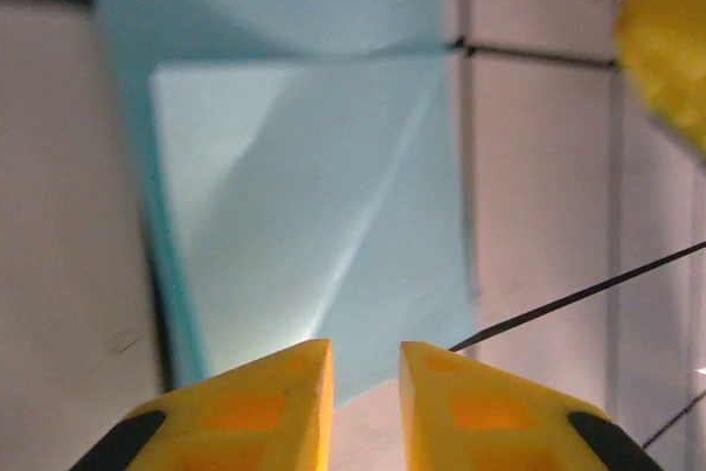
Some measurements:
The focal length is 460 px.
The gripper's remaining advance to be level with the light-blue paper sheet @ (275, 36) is 2 inches.
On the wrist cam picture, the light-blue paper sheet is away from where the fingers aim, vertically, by 2 inches up.
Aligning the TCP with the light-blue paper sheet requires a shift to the left.
